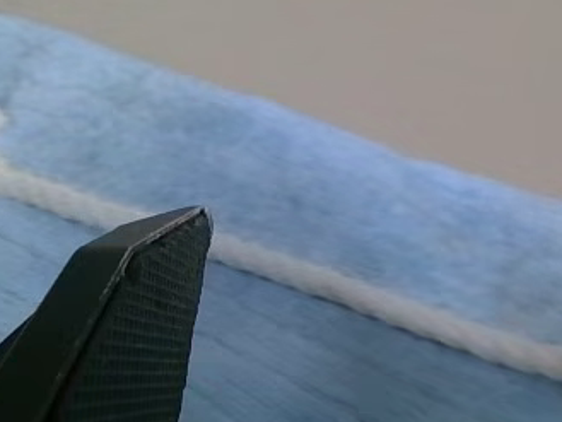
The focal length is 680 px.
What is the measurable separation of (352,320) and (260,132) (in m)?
0.071

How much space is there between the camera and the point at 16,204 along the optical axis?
0.598 feet

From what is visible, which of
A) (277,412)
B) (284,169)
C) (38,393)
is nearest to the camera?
(38,393)

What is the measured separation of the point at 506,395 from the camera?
12.8 cm

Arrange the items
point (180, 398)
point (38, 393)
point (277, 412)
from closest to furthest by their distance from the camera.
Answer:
point (38, 393)
point (180, 398)
point (277, 412)

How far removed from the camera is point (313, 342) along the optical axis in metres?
0.143

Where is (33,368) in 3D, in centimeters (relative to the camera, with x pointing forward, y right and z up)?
(6.6, -2.2, -1.4)

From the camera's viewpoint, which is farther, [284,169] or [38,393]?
[284,169]

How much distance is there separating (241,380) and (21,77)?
0.136 meters

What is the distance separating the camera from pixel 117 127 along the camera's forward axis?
20.2 cm

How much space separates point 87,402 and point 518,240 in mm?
114

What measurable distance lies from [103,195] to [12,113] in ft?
0.167

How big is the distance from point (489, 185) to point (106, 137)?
10.8cm

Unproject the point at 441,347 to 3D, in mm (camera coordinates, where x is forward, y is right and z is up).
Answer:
(138, 33, -28)

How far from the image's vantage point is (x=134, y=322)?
0.256ft

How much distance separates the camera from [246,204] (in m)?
0.173

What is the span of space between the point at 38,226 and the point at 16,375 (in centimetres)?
11.6

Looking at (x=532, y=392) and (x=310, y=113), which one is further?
(x=310, y=113)

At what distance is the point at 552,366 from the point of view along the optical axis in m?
0.129

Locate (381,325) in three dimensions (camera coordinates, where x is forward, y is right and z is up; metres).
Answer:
(0.143, 0.022, -0.024)

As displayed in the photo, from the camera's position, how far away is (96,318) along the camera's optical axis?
7.0 cm

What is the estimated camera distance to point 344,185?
17.4 centimetres
